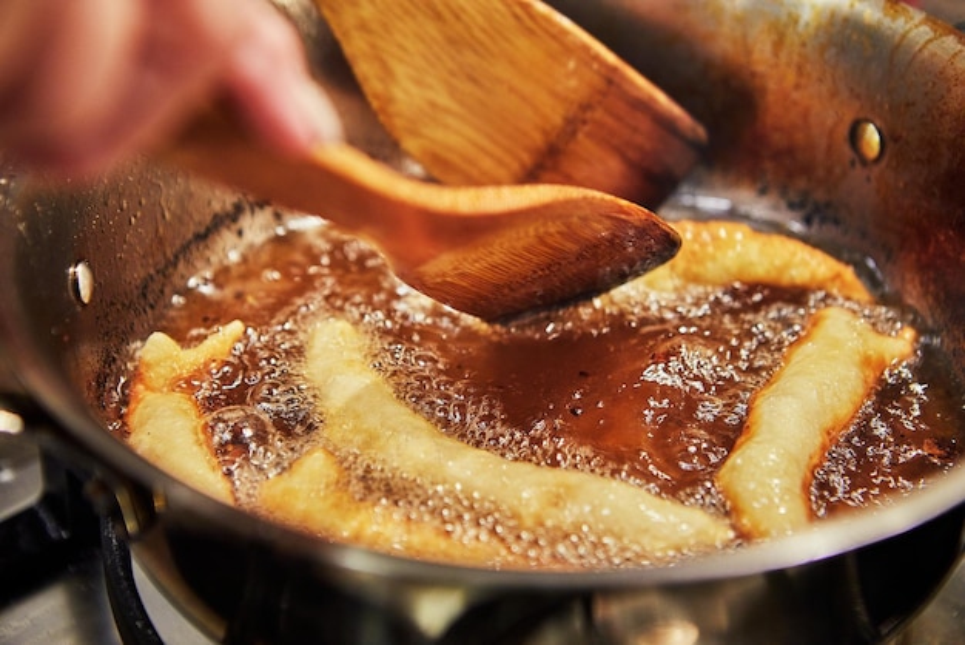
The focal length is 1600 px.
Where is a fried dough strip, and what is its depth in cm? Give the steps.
Position in the image: (483, 469)
Opposite edges: (307, 377), (723, 543)
Size in pixels = sqrt((723 - 307)^2 + (543 - 377)^2) = 448 px
Physical size ≈ 11.2 cm
Distance from the camera = focal length * physical size / size in pixels = 1600 * 11.2 / 448 = 40.0 cm
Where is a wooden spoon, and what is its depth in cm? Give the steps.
Position in the image: (449, 222)
Opposite edges: (162, 153), (666, 260)
Size in pixels = sqrt((666 - 162)^2 + (260 - 153)^2) = 515 px
Physical size ≈ 14.5 cm
Distance from the camera = focal length * physical size / size in pixels = 1600 * 14.5 / 515 = 45.0 cm
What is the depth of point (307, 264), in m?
0.504
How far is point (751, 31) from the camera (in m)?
0.519
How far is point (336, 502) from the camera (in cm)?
39.1
